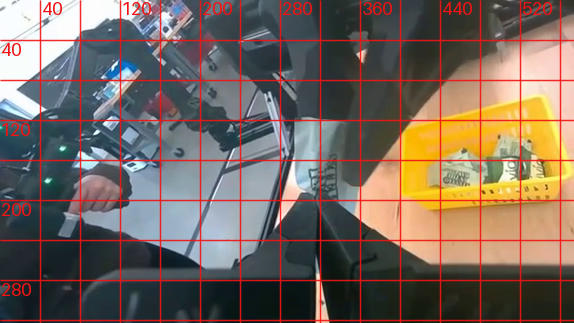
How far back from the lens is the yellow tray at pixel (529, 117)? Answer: Somewhere near 0.33 m.
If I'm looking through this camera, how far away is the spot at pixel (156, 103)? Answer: Close to 3.49 m.
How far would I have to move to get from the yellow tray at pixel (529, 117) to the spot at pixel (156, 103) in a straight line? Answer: Roughly 3.72 m in a straight line.
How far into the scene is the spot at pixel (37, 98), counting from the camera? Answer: Approximately 3.36 m.
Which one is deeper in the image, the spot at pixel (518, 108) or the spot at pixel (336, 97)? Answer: My answer is the spot at pixel (518, 108).
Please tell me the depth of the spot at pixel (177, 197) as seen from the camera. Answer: It's 2.72 m away.
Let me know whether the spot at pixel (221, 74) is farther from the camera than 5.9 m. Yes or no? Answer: No
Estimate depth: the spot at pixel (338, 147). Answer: 0.11 m or so.
